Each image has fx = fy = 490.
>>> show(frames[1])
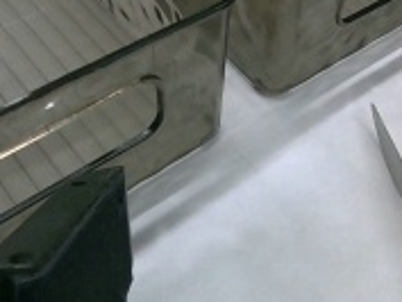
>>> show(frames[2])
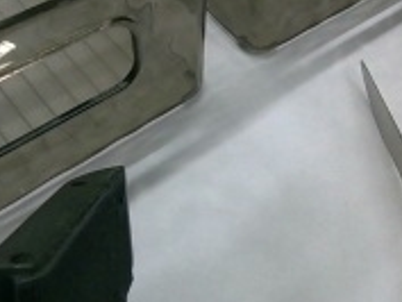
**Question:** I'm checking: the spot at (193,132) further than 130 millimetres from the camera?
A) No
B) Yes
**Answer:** B

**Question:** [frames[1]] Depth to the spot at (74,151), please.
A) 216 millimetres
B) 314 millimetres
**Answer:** A

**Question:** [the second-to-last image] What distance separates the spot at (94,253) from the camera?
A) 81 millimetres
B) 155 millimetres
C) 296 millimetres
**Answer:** A

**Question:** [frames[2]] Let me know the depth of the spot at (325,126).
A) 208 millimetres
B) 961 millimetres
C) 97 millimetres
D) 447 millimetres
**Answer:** A

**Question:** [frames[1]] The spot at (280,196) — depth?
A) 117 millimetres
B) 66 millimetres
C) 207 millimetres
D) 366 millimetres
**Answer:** C

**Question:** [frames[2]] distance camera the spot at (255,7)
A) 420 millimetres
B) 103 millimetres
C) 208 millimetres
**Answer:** C

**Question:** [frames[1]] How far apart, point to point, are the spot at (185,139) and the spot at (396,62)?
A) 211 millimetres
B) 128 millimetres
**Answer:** B

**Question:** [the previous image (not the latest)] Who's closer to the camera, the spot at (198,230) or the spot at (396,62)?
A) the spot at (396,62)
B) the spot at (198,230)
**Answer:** B

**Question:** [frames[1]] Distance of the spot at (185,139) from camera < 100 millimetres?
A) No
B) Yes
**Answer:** A

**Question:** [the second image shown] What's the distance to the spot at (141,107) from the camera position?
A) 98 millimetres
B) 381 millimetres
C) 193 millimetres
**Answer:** C

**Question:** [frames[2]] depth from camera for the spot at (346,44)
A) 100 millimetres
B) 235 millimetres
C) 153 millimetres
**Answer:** B

